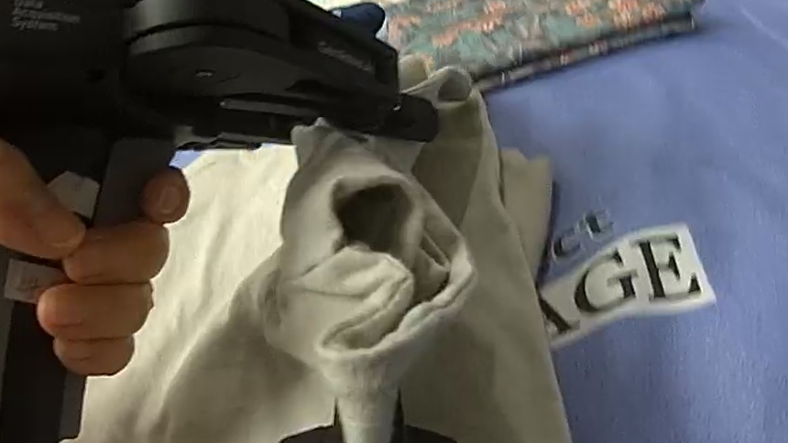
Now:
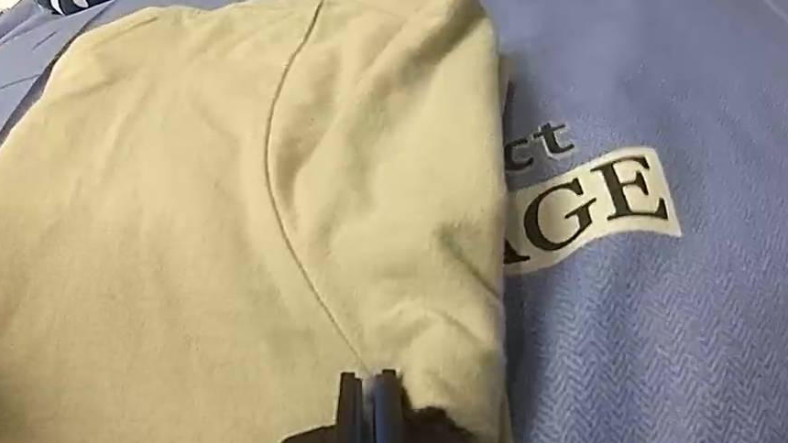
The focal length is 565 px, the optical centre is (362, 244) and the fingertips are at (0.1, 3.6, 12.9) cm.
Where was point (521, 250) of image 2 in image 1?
[573, 320]
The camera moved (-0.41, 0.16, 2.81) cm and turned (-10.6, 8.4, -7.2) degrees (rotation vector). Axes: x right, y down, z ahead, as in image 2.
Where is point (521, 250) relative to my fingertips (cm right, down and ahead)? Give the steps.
Same point in image 1: (573, 320)
Lens distortion: too large to triangulate
Depth by eye ≈ 16.3 cm
Right of the camera = (x - centre x) × depth / focal length = (521 - 362) × 16.3 / 565 = 4.6 cm
Down from the camera = (y - centre y) × depth / focal length = (250 - 244) × 16.3 / 565 = 0.2 cm
From the fingertips = (right, down, depth) - fingertips = (4.6, 0.2, 16.3) - (0.1, 3.6, 12.9) = (4.5, -3.4, 3.4) cm
Between the fingers? no
